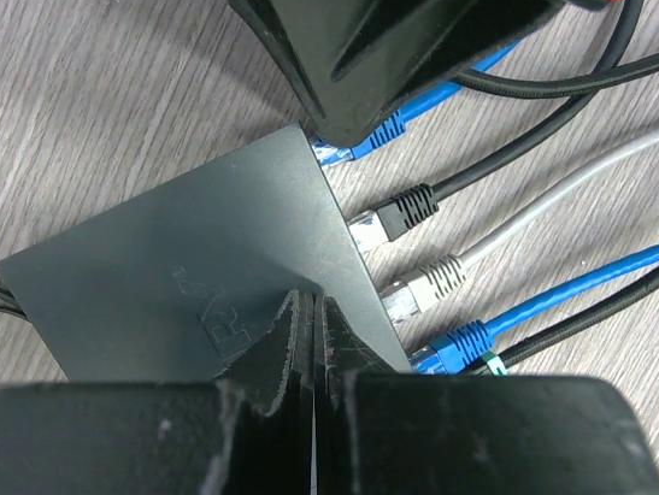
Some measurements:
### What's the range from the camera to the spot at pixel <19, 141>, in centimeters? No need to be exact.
15 cm.

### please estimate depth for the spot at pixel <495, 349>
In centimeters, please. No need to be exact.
20 cm.

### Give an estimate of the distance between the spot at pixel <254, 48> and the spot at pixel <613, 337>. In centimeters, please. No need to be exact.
19 cm.

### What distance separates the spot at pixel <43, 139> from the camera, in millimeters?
154 mm.

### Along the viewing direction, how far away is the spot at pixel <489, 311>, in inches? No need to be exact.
8 in.

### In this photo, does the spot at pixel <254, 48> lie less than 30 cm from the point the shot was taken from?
Yep.

